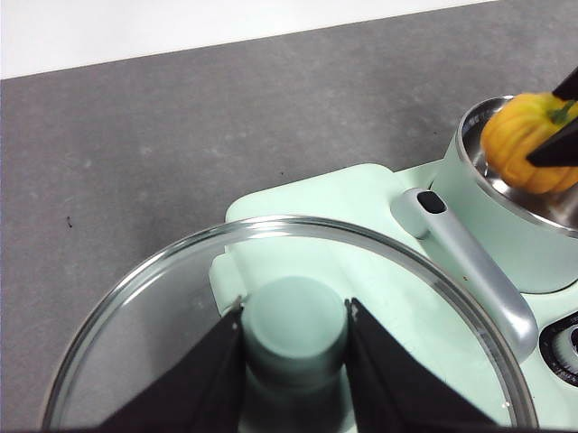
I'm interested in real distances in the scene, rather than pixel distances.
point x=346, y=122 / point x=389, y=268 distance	41.5 cm.
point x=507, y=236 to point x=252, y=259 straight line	21.0 cm.
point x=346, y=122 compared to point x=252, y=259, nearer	Point x=252, y=259.
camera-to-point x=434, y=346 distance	16.1 cm.
